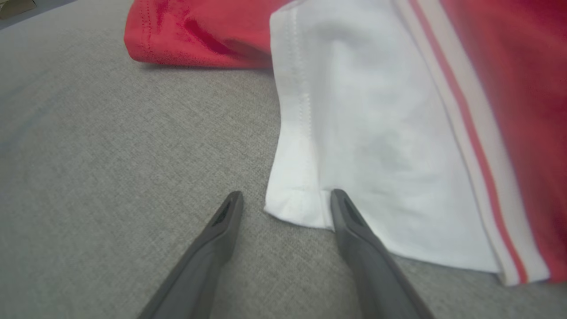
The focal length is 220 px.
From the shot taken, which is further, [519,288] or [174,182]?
[174,182]

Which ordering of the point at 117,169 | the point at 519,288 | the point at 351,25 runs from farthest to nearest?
the point at 117,169 → the point at 351,25 → the point at 519,288

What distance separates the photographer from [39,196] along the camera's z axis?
11.3cm

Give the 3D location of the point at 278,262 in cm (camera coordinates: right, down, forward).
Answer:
(-0.2, 3.1, 8.1)

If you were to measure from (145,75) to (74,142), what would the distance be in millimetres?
65

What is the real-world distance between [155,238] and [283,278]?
5.7 cm

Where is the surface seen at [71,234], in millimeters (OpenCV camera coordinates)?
(-99, 26, 99)

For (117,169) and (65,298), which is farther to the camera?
(117,169)

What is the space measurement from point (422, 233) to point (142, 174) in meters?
0.128

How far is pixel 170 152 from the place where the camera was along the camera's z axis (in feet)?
0.375

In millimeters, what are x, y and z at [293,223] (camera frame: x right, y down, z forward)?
(4, 18, 87)

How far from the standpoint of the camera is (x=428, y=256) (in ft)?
0.251

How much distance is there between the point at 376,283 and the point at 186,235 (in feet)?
0.240

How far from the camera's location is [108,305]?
0.082 meters

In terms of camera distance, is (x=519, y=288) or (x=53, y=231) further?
(x=53, y=231)

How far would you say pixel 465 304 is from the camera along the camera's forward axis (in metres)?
0.068

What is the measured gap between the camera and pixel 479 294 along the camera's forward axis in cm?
6.9

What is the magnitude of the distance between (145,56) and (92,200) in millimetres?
101

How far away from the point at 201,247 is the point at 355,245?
5.1cm

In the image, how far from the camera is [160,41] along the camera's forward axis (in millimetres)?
142

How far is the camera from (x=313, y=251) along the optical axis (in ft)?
0.267

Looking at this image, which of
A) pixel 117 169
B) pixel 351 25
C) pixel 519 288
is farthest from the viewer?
pixel 117 169

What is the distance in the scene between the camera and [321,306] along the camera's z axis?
2.86 inches
